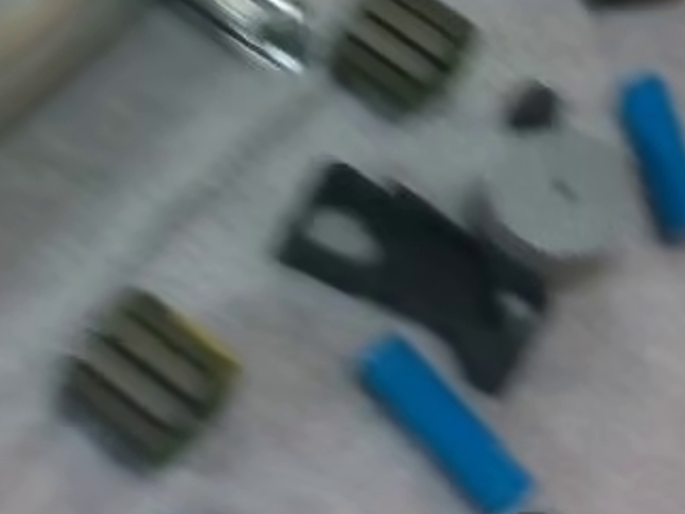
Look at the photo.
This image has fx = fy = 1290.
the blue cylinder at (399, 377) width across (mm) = 17
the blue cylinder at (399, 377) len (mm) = 62
